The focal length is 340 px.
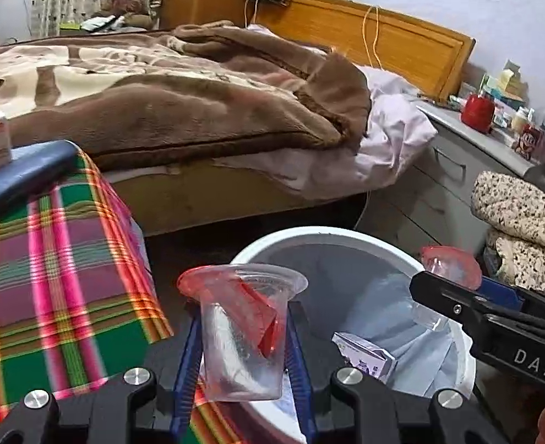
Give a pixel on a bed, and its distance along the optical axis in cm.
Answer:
(138, 96), 60.8 cm

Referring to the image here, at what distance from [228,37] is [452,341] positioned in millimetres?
1271

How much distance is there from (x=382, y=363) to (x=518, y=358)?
22.3 centimetres

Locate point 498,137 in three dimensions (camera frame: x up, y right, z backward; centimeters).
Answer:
(21.7, 58.8, -71.4)

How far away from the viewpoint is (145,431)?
0.061 meters

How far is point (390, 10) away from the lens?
45.21 inches

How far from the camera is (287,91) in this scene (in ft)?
3.213

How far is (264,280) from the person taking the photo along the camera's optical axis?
110mm

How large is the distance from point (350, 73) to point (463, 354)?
818 mm

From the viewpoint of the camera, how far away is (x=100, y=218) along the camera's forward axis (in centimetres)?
29.7

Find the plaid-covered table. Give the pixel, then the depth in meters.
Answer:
(39, 295), 0.210 meters

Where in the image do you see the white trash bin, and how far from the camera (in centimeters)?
[298, 237], 34.0 centimeters

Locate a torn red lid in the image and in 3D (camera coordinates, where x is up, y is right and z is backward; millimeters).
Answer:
(254,311), at (-30, -6, -110)

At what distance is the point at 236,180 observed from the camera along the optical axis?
2.374ft

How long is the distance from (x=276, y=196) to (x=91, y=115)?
44.4 cm

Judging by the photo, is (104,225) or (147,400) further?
(104,225)

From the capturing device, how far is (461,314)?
14.8 centimetres

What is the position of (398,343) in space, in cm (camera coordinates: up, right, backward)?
(-13.2, 13.9, -33.6)

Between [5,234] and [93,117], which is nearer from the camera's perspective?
[5,234]

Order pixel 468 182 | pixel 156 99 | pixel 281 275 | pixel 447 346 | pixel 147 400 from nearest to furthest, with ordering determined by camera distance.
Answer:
pixel 147 400
pixel 281 275
pixel 447 346
pixel 156 99
pixel 468 182

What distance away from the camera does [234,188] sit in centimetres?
72.9

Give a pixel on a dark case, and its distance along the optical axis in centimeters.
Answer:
[22, 173], 28.5 centimeters
